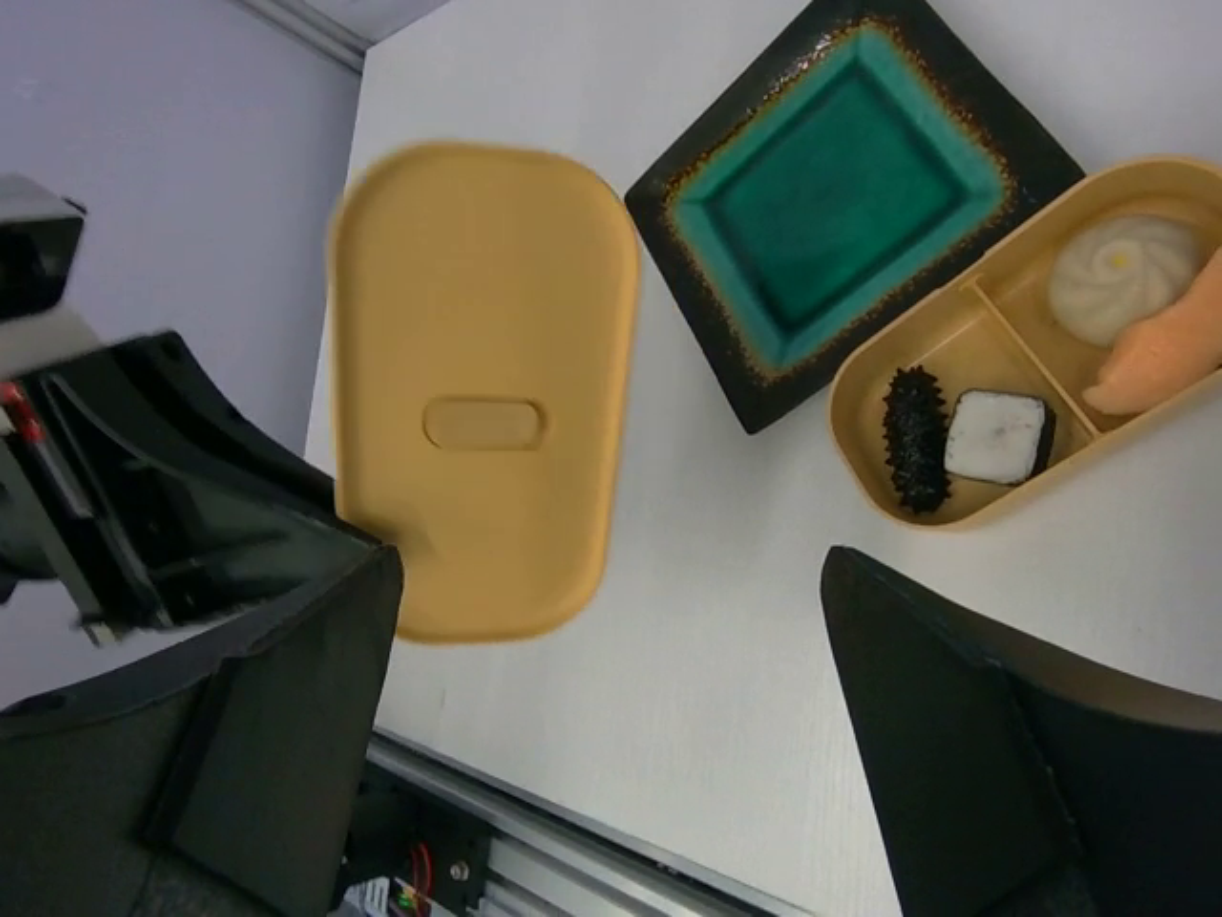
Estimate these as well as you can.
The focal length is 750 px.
How wide is the lid @ (485, 268) where the fingers would close on it? A rough figure will do.
Answer:
~10 cm.
Guess the length of the lid @ (485, 268). A rough figure will do.
Answer:
~18 cm.
Who is nearer to the camera, the plate @ (863, 163) or the lid @ (485, 268)?
Answer:
The lid.
